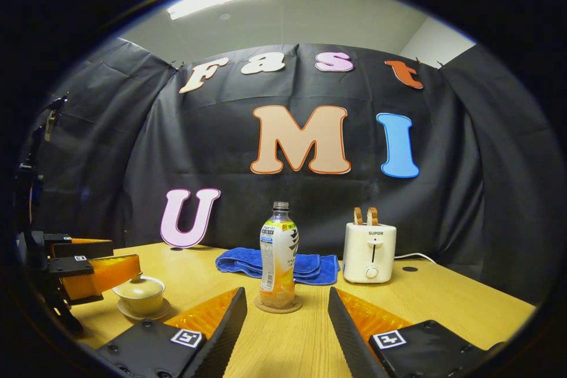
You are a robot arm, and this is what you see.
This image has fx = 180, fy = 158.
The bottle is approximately 0.055 meters in width.
